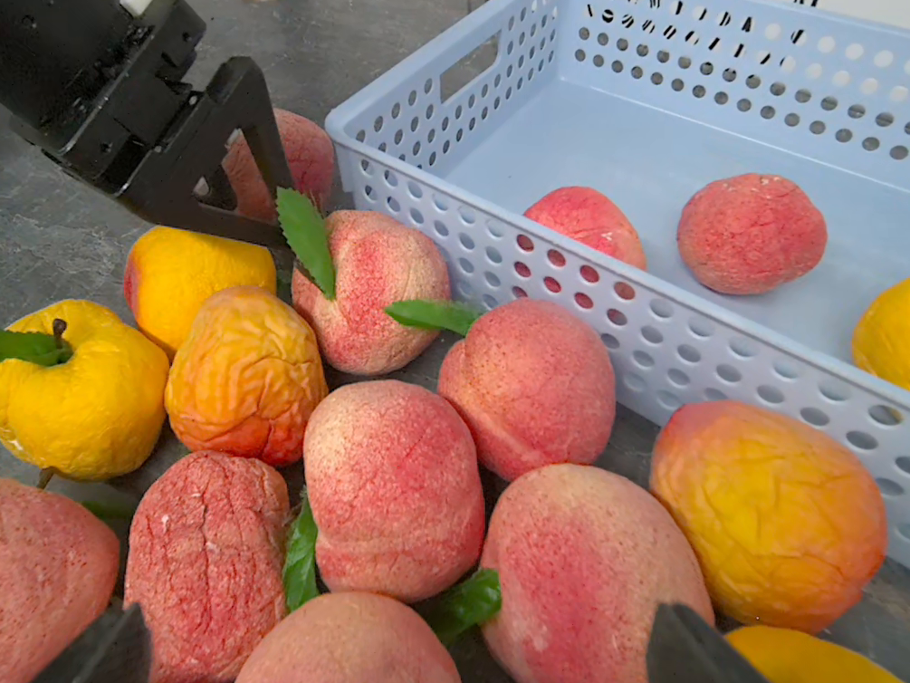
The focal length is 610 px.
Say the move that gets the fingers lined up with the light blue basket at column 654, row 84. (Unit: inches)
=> Shift 7.0 inches right and 0.6 inches up.
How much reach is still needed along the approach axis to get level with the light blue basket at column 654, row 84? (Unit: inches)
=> 15.1 inches or so.
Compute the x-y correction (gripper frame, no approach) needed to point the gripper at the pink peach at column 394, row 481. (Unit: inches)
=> It's 0.1 inches left and 2.0 inches down.
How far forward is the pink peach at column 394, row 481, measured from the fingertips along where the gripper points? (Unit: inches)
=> 3.3 inches forward.
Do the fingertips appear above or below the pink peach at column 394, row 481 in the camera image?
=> The fingertips appear below the pink peach at column 394, row 481 in the camera image.
